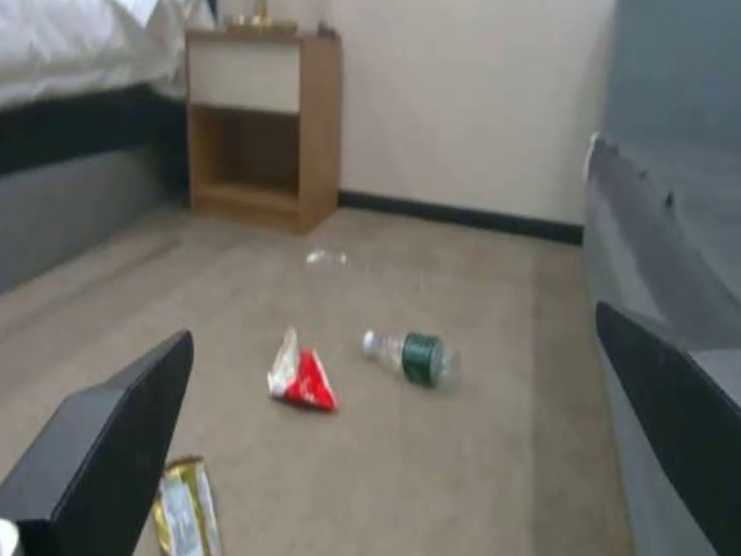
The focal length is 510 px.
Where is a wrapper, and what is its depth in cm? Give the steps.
Location: (189, 532)
Edges: (159, 542), (218, 528)
Apparent span = √((218 − 159)² + (542 − 528)²) = 61 px
Physical span ≈ 6.6 cm
Depth = focal length × physical span ÷ apparent span = 510 × 6.6 ÷ 61 = 55.2 cm
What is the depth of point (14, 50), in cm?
104.0
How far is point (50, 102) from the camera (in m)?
1.202
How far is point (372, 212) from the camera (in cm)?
179.8
